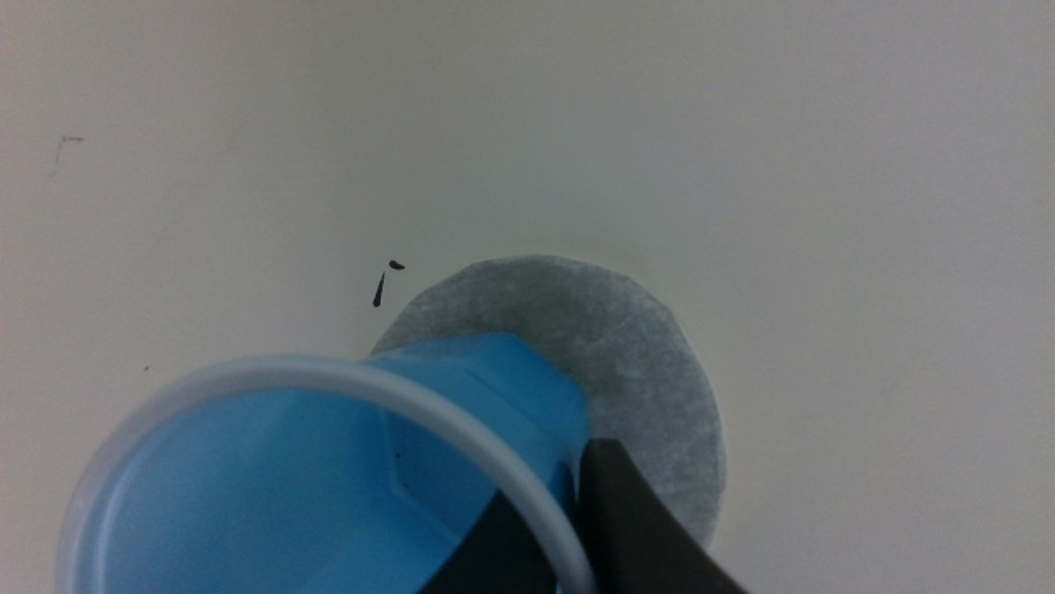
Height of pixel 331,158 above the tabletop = 0 mm.
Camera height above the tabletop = 165 mm.
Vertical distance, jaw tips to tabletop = 46 mm.
